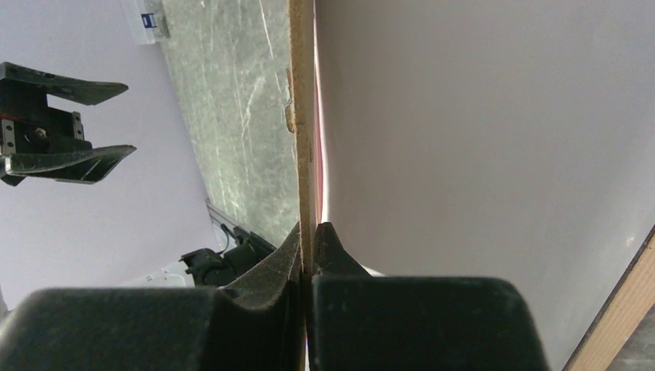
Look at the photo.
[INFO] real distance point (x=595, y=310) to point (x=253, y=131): 479mm.
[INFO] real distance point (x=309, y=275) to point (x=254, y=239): 672mm.
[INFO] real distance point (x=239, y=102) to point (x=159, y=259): 577mm.
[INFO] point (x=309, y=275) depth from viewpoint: 91mm.
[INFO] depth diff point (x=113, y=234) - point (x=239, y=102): 282mm.
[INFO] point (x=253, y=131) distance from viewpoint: 562mm.
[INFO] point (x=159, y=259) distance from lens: 925mm.
